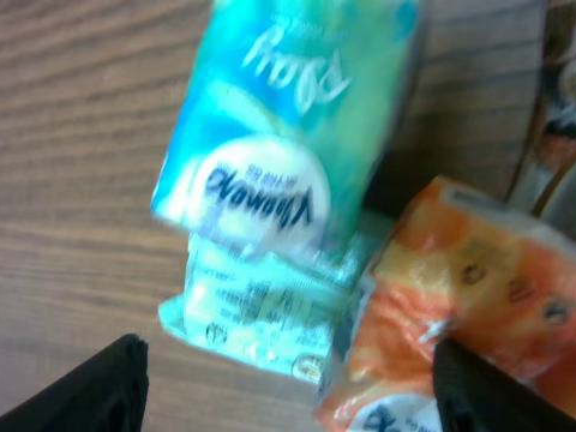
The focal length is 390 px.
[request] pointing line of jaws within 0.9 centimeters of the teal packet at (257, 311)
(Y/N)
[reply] N.
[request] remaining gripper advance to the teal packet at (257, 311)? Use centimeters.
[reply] About 3.5 centimeters, forward only.
